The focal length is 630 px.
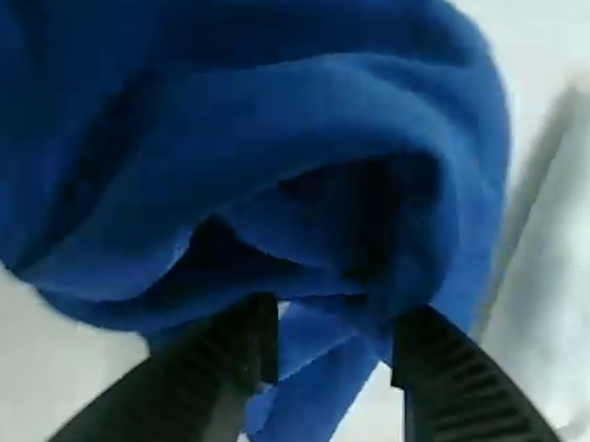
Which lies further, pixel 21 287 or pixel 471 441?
pixel 21 287

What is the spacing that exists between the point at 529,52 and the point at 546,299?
8.0cm

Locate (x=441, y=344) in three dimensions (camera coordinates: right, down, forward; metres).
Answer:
(0.027, 0.023, 0.116)

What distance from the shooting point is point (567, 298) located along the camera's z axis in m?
0.195

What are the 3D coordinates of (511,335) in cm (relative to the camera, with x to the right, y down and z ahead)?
(7.0, 3.7, 20.2)

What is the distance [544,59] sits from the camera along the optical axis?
20.2 centimetres

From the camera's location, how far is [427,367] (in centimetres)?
10.8

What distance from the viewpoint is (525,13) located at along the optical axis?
198 mm

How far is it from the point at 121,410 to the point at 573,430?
0.507 feet

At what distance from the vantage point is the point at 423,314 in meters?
0.128

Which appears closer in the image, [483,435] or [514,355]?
[483,435]

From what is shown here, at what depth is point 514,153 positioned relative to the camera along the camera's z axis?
0.207 m

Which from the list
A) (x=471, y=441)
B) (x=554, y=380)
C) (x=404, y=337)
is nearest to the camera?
(x=471, y=441)

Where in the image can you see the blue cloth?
(468, 163)

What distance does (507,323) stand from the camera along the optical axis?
0.670ft

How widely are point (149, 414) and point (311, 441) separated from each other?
4.61 inches

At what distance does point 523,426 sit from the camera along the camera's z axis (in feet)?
0.302
